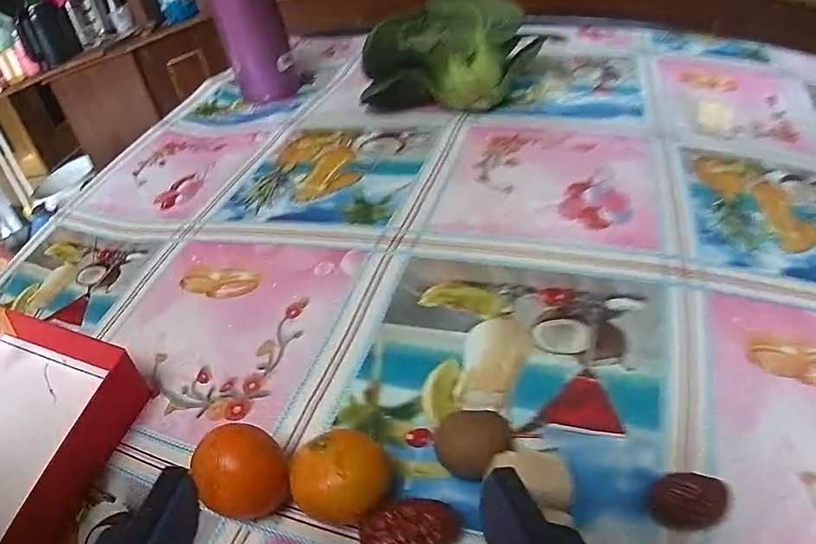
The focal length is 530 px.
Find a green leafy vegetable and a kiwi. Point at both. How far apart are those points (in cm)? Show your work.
Green leafy vegetable: at (457, 53), depth ≈ 32.6 cm
Kiwi: at (467, 439), depth ≈ 16.3 cm
Difference across the image ≈ 23.2 cm
Depth difference = 32.6 - 16.3 = 16.3 cm
Straight-line distance = √(difference across the image² + depth difference²) = √(23.2² + 16.3²) = 28.4 cm
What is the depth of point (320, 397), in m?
0.21
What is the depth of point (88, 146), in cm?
157.0
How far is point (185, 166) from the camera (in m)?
0.41
